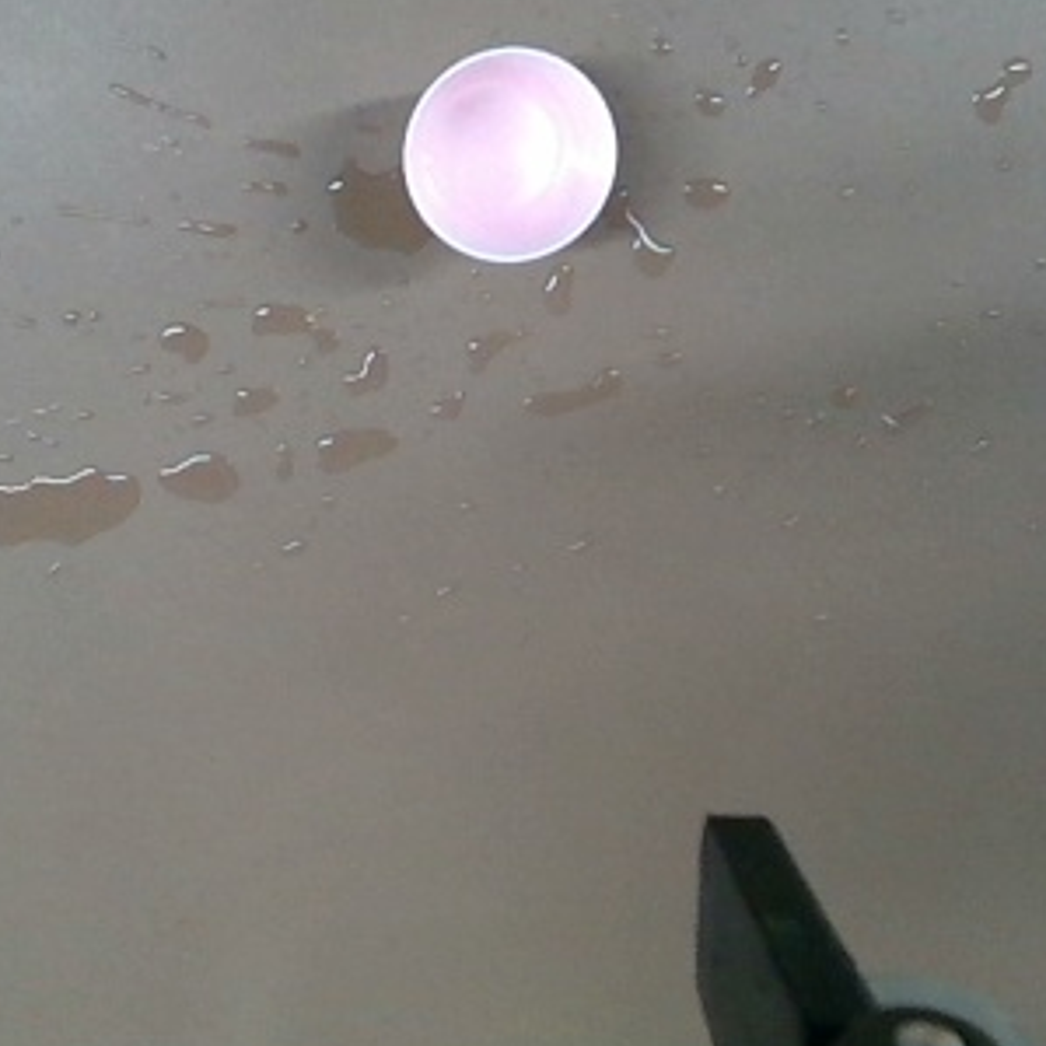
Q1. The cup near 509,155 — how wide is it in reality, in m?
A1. 0.079

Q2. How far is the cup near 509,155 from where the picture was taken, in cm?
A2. 52.0

